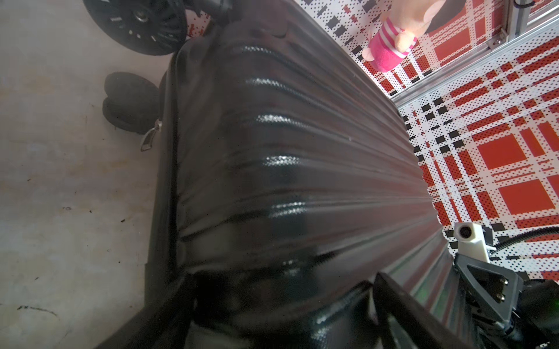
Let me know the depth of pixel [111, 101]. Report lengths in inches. 8.8 inches
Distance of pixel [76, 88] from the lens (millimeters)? 219 millimeters
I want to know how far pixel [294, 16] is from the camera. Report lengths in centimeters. 16.0 centimeters
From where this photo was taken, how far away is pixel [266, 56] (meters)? 0.118 meters
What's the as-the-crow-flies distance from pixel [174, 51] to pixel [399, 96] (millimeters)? 740 millimeters
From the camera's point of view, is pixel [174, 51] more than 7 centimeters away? yes
